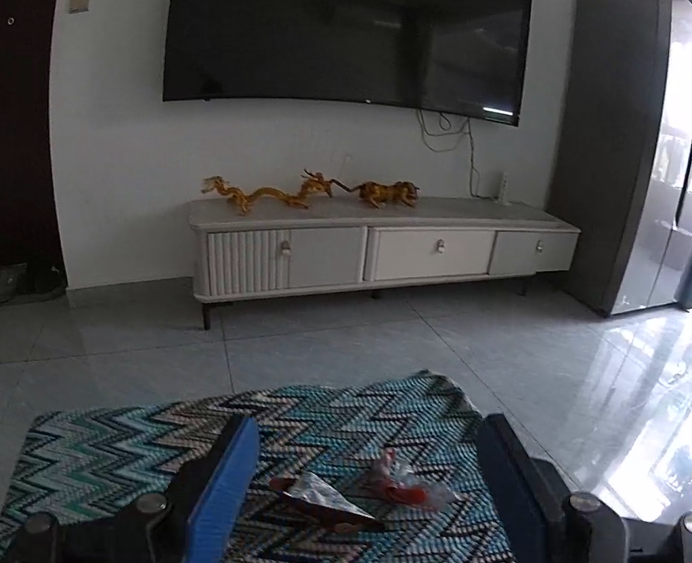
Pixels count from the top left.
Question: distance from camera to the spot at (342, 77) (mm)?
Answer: 1481 mm

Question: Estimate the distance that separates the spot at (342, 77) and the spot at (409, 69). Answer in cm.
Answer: 29.3 cm

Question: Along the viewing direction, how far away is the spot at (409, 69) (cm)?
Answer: 154.3 cm

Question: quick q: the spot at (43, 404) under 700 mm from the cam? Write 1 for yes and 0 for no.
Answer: 0

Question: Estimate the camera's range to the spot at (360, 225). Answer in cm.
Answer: 151.8 cm

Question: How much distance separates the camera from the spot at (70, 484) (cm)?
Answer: 33.3 cm

